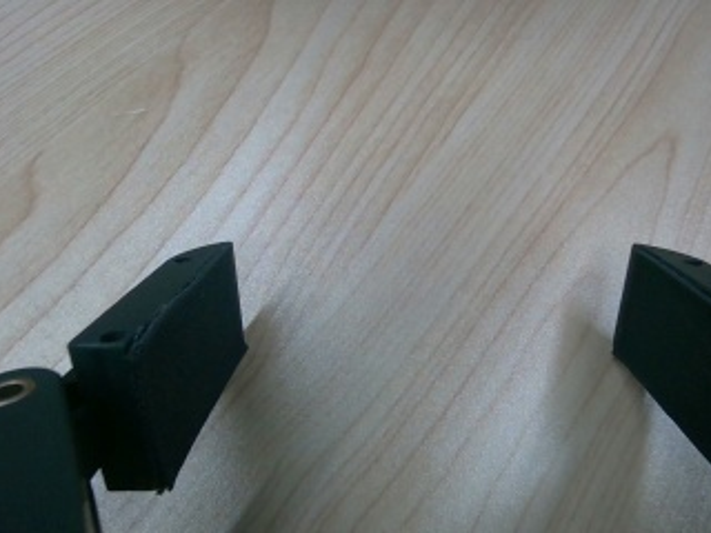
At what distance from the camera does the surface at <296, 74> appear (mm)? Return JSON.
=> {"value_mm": 138}
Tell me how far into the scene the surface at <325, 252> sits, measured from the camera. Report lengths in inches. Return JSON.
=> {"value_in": 4.4}
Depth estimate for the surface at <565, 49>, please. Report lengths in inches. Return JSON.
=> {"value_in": 5.4}
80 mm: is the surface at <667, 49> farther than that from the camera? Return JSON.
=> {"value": true}
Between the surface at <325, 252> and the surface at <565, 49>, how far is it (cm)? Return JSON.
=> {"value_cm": 9.4}
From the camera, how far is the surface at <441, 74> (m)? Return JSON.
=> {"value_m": 0.135}
